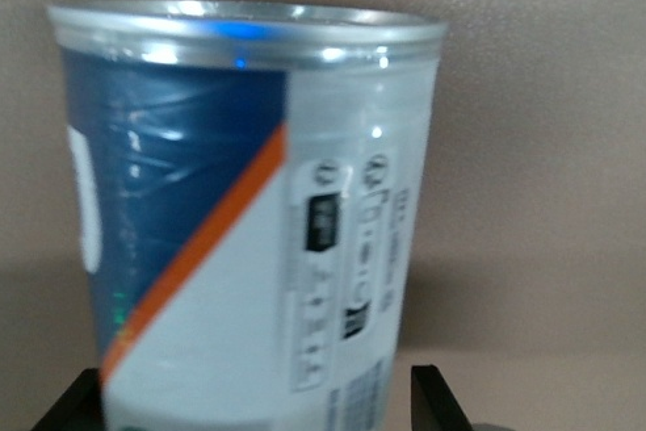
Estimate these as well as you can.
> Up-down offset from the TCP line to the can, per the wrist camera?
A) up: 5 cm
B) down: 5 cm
A
